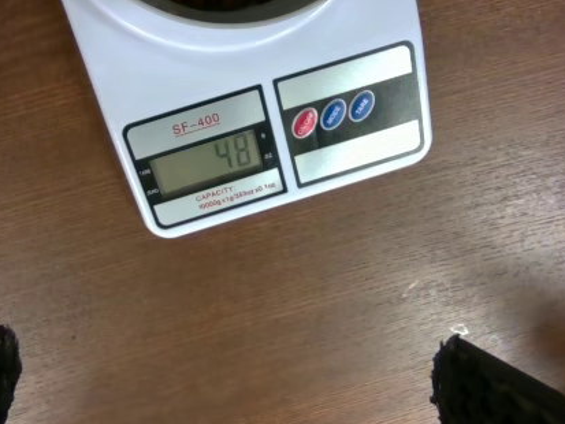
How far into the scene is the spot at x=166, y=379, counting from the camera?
10.3 in

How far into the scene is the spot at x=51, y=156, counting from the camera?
8.5 in

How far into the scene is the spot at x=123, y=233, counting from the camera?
9.2 in

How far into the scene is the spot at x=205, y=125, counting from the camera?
8.1 in

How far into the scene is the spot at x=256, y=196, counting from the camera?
8.9 in

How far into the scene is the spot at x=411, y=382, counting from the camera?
11.6 in

